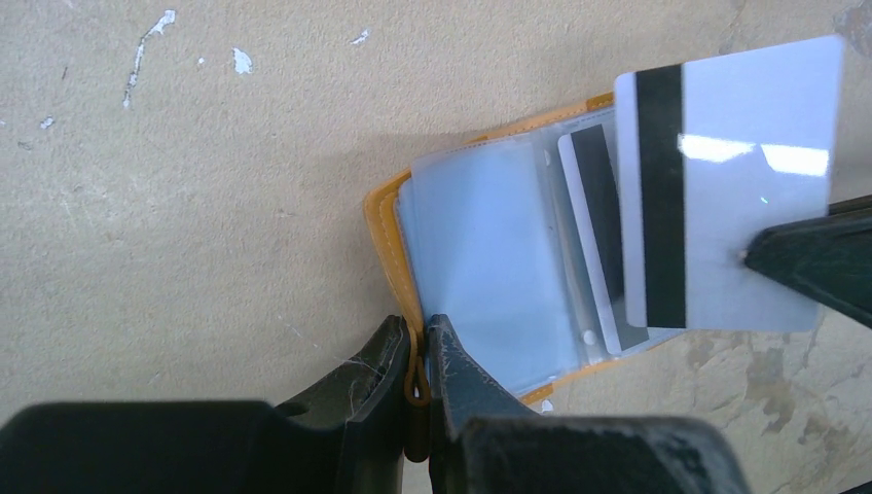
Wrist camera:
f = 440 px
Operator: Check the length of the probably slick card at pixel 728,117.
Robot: 81 mm.
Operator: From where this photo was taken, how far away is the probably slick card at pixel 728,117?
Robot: 122 mm.
